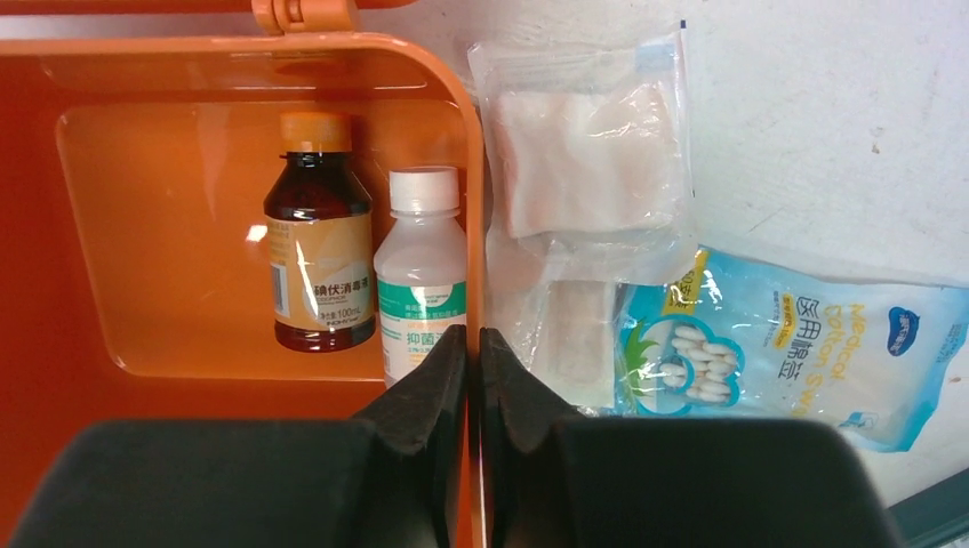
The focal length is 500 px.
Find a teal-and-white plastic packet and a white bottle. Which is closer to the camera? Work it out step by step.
Teal-and-white plastic packet: at (755, 341), depth: about 22.9 cm
White bottle: at (422, 254), depth: about 20.2 cm
Depths: 20.2 < 22.9
Answer: white bottle
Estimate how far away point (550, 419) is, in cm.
7.7
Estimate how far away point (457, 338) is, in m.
0.127
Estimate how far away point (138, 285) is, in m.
0.248
